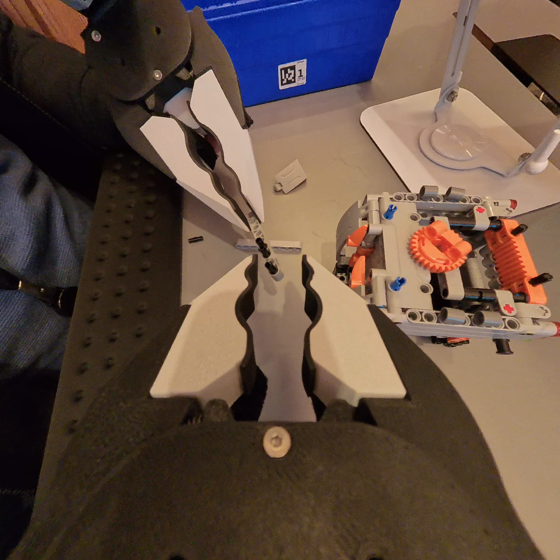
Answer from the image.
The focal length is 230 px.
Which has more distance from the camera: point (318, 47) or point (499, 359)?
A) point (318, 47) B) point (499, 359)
A)
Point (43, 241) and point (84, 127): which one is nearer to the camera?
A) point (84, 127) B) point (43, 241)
B)
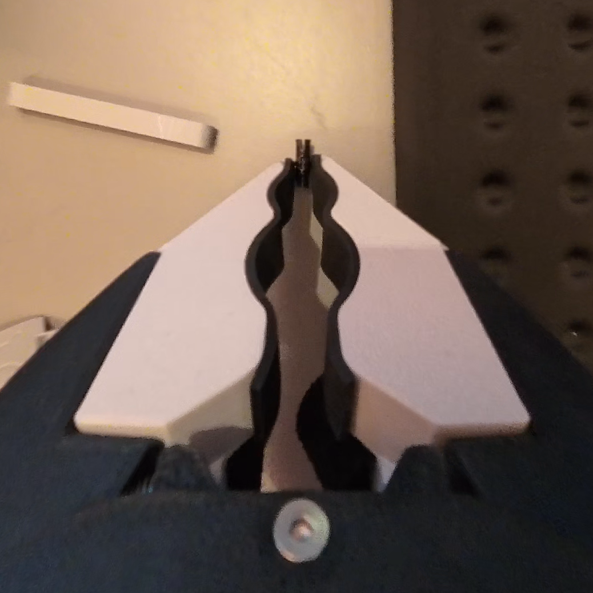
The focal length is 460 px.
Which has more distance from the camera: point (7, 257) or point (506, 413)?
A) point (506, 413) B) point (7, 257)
B)
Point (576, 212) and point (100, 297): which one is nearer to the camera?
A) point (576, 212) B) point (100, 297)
B)
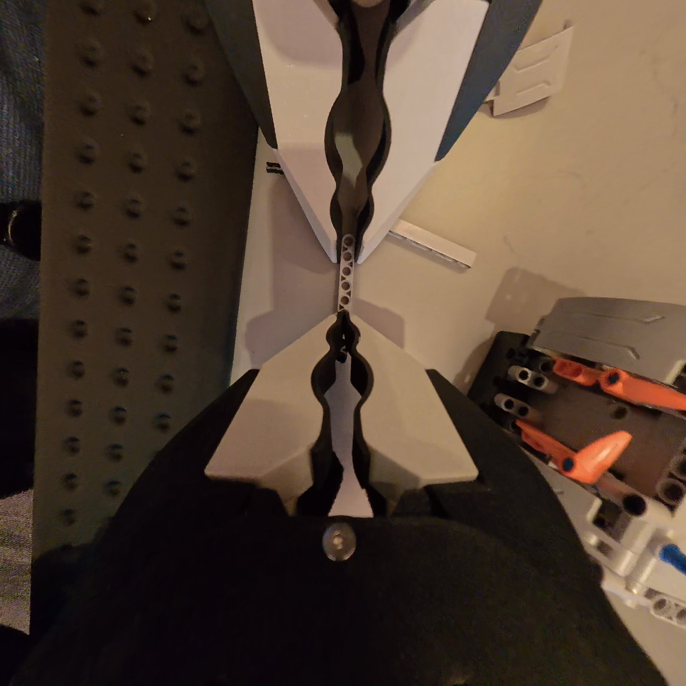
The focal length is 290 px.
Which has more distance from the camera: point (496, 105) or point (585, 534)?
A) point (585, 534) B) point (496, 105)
B)
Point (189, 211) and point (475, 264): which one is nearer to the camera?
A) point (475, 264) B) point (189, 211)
B)
